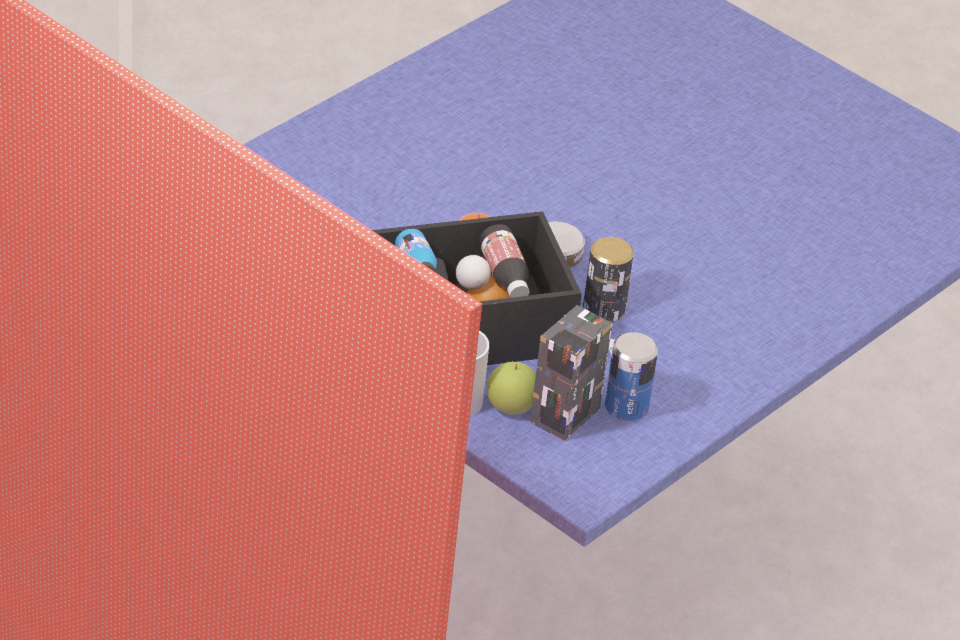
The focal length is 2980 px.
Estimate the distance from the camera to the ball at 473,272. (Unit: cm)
445 cm.

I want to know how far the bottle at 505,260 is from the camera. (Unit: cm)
446 cm.

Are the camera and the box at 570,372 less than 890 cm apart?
Yes.

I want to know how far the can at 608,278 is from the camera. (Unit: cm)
450 cm.

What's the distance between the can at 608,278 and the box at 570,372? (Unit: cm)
28 cm.

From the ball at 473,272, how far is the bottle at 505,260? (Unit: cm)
5 cm.

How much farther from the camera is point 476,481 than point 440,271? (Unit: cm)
90 cm.

